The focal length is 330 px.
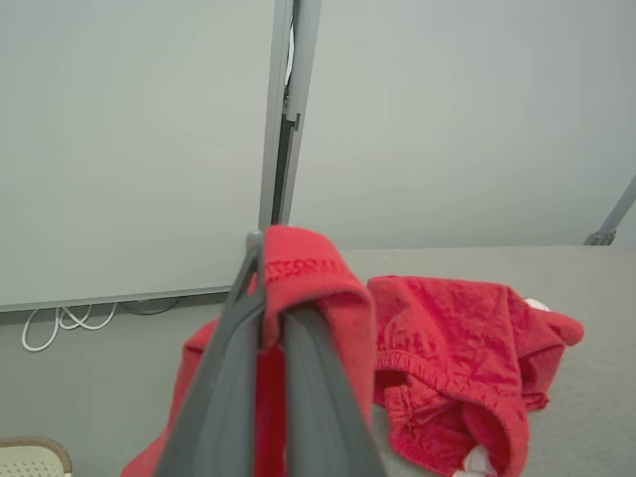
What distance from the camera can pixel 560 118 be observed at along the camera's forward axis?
2.673 feet

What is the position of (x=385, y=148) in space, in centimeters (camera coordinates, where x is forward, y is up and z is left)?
(71.7, 19.3, -14.3)

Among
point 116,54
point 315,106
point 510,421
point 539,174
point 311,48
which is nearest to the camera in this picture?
point 510,421

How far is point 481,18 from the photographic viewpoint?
2.039 ft

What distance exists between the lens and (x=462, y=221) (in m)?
0.921

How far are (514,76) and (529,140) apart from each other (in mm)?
178

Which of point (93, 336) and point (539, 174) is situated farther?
point (539, 174)

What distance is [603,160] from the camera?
94.9cm

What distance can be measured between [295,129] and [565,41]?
58.8 cm

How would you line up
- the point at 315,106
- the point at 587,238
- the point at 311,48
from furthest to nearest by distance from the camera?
the point at 587,238 > the point at 315,106 > the point at 311,48

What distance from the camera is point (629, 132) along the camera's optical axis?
36.02 inches

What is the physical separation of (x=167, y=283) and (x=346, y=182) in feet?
1.566

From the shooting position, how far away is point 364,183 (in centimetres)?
75.2

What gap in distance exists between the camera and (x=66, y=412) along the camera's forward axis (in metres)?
0.538

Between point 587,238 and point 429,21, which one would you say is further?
point 587,238

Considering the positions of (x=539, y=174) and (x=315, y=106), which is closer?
(x=315, y=106)

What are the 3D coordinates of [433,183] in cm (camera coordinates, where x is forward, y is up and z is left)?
(81.2, 13.2, -27.2)

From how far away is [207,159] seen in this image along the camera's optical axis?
0.600 metres

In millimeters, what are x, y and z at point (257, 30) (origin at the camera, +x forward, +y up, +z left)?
(515, 342, 99)

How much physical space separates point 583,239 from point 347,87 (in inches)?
39.87

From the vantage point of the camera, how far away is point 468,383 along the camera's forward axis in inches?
9.88

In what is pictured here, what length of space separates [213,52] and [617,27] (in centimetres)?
84.2

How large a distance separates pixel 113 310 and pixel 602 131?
1.319 metres
